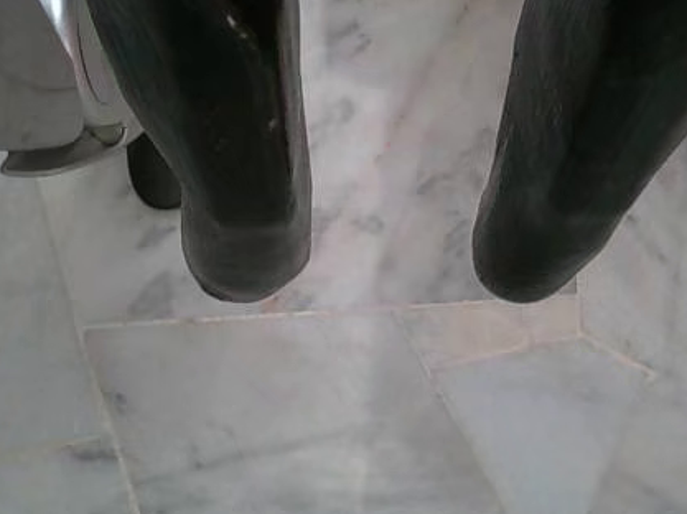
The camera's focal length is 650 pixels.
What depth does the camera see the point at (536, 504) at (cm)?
67.1 centimetres.
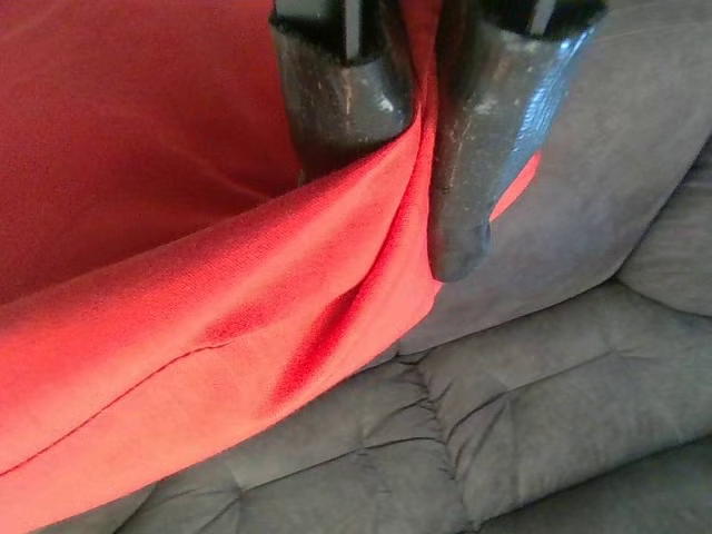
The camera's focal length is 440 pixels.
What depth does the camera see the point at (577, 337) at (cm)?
85.3 centimetres.
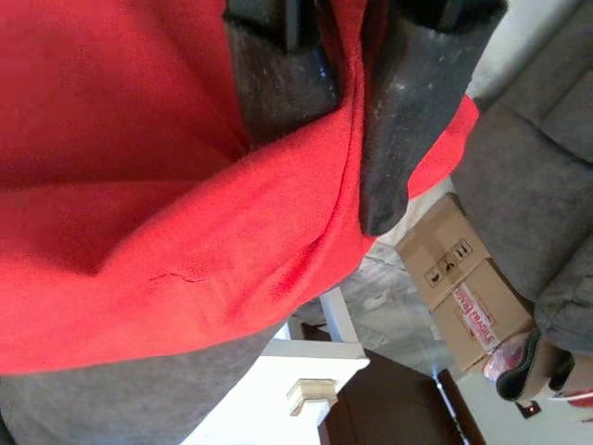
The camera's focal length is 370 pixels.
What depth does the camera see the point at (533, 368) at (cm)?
70.7 centimetres.
